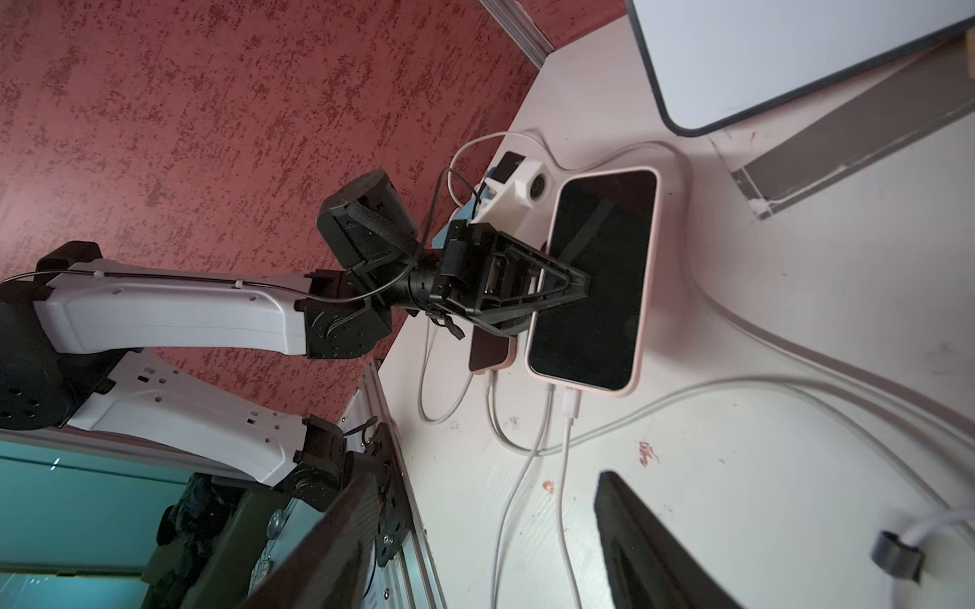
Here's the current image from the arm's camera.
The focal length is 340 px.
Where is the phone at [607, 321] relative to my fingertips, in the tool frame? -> 8.0cm right, 2.3cm down, 13.0cm forward.
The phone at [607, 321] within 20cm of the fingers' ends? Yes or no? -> Yes.
